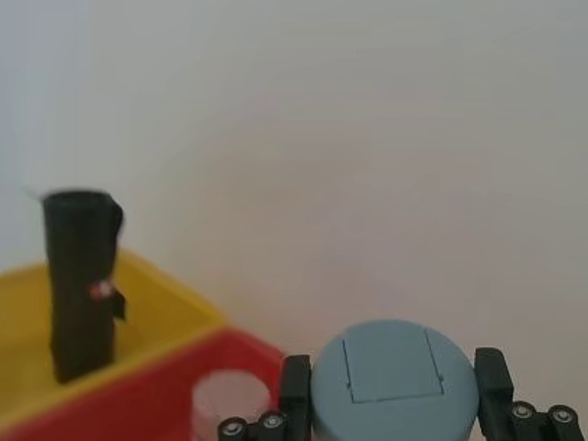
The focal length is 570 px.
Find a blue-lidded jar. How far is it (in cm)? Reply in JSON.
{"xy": [386, 407], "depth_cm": 15.7}
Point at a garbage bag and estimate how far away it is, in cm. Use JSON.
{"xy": [79, 283], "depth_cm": 41.3}
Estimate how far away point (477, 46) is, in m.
0.35
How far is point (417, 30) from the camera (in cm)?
37.2
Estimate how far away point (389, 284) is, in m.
0.44
